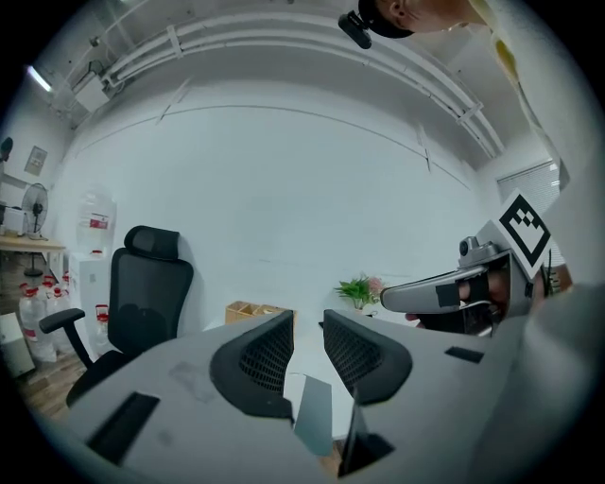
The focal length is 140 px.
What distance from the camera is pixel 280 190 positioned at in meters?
0.760

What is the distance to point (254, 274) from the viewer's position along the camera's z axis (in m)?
0.700

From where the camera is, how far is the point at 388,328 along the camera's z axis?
0.067 meters

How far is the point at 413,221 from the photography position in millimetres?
880

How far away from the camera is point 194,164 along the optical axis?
27.46 inches

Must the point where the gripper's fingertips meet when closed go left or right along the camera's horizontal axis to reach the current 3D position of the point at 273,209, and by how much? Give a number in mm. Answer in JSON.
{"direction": "left", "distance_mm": 178}

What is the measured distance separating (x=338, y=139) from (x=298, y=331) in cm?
118.6

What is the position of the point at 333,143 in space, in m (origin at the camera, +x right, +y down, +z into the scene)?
(0.186, -0.662, 0.841)

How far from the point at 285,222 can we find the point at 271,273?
0.907 ft

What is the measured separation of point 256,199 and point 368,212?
65.8 centimetres

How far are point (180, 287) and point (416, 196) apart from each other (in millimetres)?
1622

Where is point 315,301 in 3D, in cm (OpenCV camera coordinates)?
(5.3, 32.1, 73.3)

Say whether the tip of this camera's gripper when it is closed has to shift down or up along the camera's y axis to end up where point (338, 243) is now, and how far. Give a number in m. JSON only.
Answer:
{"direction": "up", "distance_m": 0.043}

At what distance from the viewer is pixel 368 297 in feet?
2.135

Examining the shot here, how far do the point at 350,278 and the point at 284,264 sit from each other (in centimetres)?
37.7

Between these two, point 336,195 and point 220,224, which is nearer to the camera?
point 220,224

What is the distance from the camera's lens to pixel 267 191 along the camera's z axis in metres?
0.749

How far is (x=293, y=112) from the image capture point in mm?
828

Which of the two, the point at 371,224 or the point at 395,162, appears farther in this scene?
the point at 395,162

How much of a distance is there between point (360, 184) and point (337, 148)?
29.0 centimetres

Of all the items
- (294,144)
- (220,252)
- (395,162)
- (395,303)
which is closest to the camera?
(395,303)

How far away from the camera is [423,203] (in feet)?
3.002

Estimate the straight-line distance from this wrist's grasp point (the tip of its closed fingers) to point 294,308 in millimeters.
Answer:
677

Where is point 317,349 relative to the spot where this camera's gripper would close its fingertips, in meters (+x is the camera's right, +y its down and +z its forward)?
(0.038, 0.367, 0.368)

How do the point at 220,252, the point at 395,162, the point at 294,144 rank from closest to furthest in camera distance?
the point at 220,252 < the point at 294,144 < the point at 395,162

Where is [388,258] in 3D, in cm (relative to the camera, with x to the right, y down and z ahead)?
(51.8, 10.7, 82.1)

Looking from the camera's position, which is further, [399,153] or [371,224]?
[399,153]
